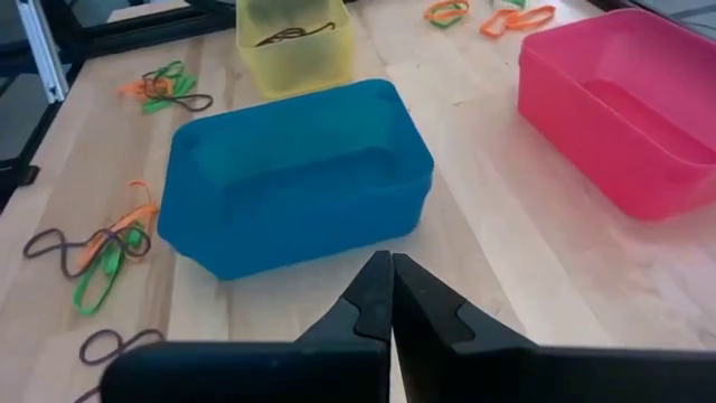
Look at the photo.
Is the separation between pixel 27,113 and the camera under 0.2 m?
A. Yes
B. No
B. No
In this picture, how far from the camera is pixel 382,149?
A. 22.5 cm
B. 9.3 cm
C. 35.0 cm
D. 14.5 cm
C. 35.0 cm
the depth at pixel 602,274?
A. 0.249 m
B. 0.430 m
A. 0.249 m
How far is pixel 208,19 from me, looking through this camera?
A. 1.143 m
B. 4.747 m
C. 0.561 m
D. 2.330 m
C. 0.561 m
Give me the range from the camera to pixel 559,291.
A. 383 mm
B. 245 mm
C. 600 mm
B. 245 mm
